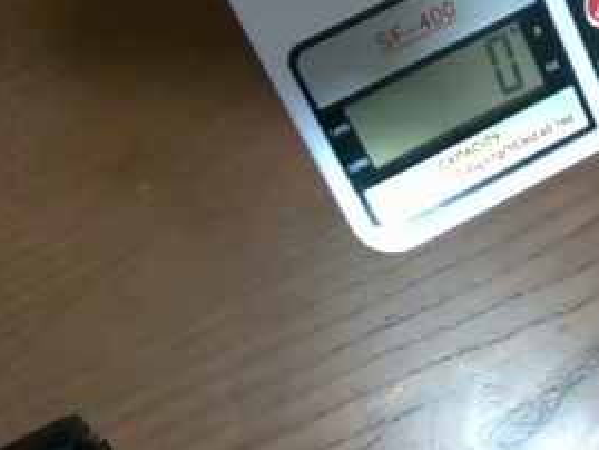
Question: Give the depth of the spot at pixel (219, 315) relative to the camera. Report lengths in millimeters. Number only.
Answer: 220

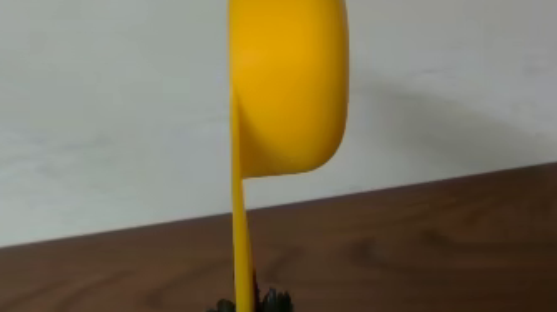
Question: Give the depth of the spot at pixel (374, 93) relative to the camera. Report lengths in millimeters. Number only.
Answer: 534

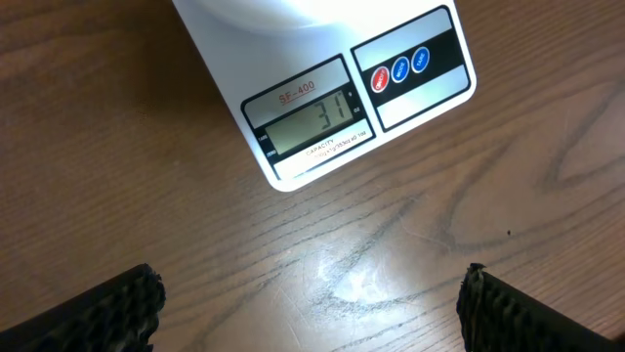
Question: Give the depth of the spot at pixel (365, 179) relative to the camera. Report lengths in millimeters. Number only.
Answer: 220

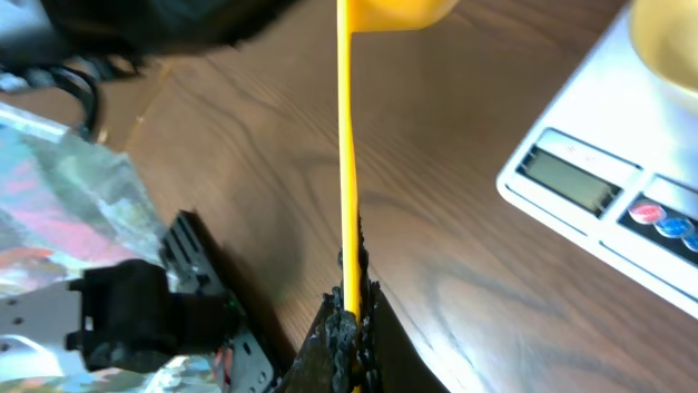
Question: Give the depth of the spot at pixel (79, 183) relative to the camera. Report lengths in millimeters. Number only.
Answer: 768

